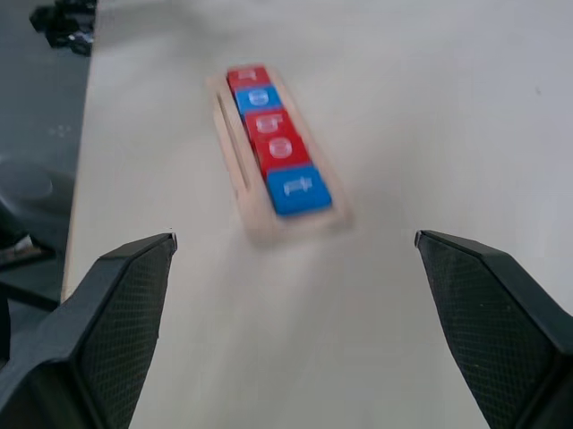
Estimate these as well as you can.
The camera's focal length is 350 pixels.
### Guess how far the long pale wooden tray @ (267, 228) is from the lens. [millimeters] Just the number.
202

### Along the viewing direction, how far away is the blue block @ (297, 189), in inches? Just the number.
8.6

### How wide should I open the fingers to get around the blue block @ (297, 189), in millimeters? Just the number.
34

